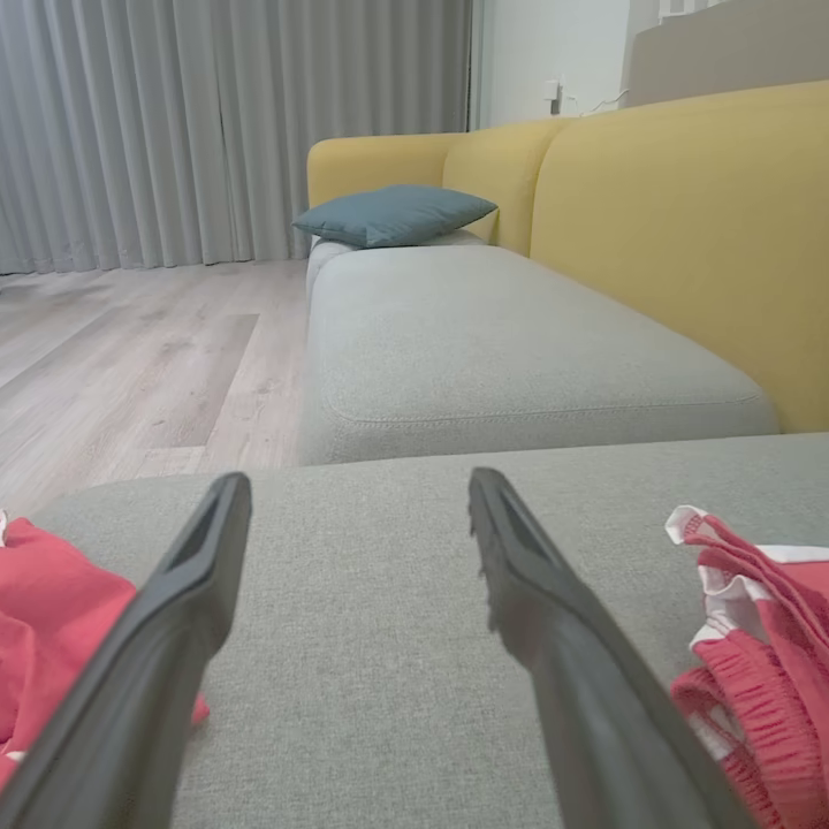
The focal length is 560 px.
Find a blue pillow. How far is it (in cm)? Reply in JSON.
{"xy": [389, 217], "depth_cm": 162.8}
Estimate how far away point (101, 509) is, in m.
0.431
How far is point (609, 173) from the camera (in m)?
1.114
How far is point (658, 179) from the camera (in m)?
0.946
